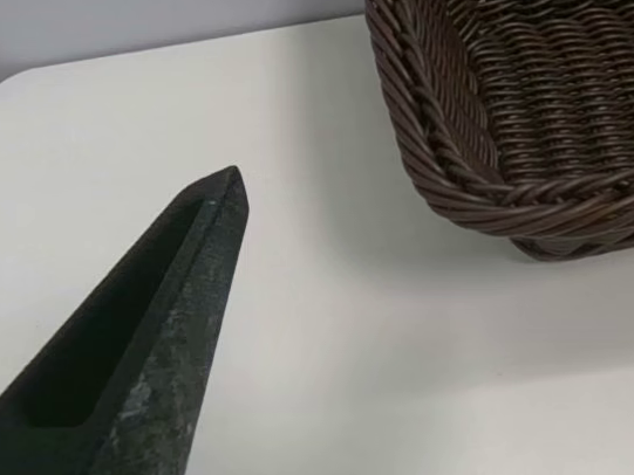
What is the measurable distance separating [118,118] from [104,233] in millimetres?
69

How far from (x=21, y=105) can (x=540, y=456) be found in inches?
12.74

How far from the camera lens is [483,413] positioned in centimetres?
28.3

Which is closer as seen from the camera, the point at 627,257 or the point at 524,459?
the point at 524,459

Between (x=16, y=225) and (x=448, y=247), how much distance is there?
209 millimetres

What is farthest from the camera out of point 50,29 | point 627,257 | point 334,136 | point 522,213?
point 50,29

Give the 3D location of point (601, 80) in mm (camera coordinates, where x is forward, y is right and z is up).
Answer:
(332, 132, 73)

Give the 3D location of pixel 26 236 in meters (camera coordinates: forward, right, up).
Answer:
(0.386, -0.133, 0.001)

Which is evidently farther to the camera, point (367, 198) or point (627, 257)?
point (367, 198)

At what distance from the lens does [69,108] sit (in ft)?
1.390

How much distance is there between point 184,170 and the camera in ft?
1.254

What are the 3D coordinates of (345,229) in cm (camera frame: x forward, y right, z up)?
(34.1, 1.4, 0.4)

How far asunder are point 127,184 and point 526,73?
0.199 metres

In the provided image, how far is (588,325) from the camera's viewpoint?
0.288 meters

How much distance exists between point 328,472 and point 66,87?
260 mm

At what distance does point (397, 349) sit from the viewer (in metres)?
0.306

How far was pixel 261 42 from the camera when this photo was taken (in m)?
0.414

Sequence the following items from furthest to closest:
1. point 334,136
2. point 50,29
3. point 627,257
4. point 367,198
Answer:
1. point 50,29
2. point 334,136
3. point 367,198
4. point 627,257

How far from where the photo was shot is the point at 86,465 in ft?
0.249

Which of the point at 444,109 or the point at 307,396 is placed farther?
the point at 307,396

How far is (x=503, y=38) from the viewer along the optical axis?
35.8 centimetres

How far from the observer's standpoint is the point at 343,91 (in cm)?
38.2
